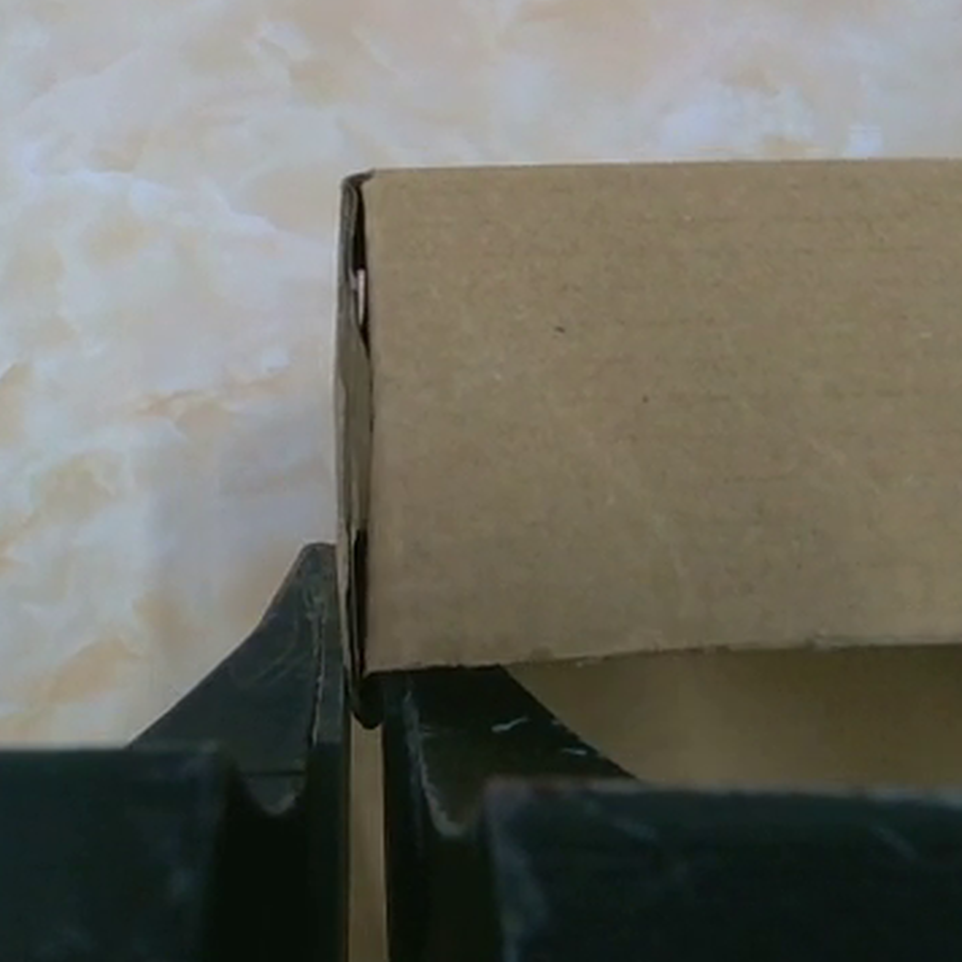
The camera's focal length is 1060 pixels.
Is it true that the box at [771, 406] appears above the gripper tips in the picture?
Yes.
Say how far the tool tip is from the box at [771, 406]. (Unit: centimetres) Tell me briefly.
The separation between the fingertips and the box at [771, 406] measures 6.1 centimeters.
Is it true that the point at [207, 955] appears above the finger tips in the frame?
No.
